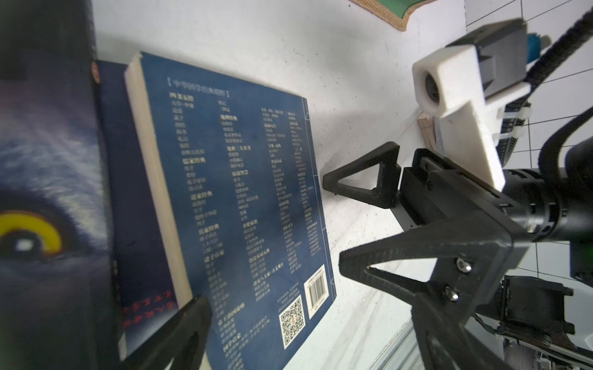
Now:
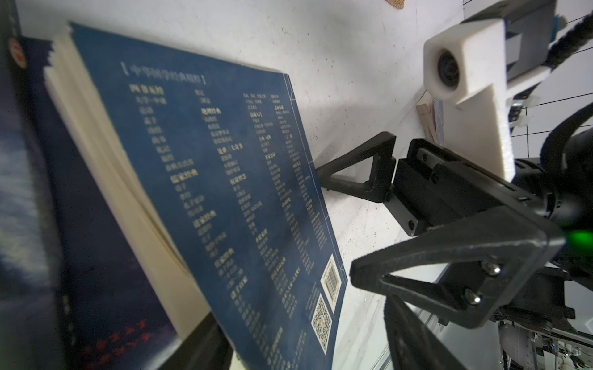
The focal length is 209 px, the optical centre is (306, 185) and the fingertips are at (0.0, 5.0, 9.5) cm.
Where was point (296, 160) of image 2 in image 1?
[301, 170]
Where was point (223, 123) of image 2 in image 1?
[237, 128]
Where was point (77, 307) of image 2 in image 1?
[120, 272]
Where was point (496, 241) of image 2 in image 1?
[463, 240]
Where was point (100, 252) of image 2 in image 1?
[139, 230]
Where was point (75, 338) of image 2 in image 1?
[120, 296]
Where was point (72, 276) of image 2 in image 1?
[119, 247]
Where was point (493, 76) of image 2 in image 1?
[470, 94]
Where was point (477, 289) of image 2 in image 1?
[454, 286]
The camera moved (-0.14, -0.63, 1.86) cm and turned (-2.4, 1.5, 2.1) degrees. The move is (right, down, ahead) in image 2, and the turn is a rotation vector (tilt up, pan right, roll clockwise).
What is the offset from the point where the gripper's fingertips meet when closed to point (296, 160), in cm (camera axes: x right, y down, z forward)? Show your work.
In image 1: (301, 170)
Lens distortion: small
Without the rotation = (301, 170) rotated by (2.4, -1.5, -2.1) degrees = (295, 161)
Shift in x = 295 - 296 = -1 px, too small to triangulate
Depth ~ 15.1 cm
Right of the camera = (x - centre x) * depth / focal length = (296 - 306) * 15.1 / 209 = -0.7 cm
Down from the camera = (y - centre y) * depth / focal length = (160 - 185) * 15.1 / 209 = -1.8 cm
Offset = (right, down, depth) - fingertips = (-0.7, -1.8, 15.1) - (0.0, 5.0, 9.5) = (-0.7, -6.8, 5.6) cm
Is that point where the fingertips would close? no
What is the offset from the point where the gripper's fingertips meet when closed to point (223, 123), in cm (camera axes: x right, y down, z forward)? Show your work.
In image 1: (237, 128)
Lens distortion: small
Without the rotation = (237, 128) rotated by (2.4, -1.5, -2.1) degrees = (228, 121)
Shift in x = 228 - 223 = 5 px, too small to triangulate
Depth ~ 9.9 cm
Right of the camera ~ -4.0 cm
Down from the camera ~ -2.8 cm
Offset = (right, down, depth) - fingertips = (-4.0, -2.8, 9.9) - (0.0, 5.0, 9.5) = (-4.0, -7.8, 0.4) cm
Is that point where the fingertips would close? no
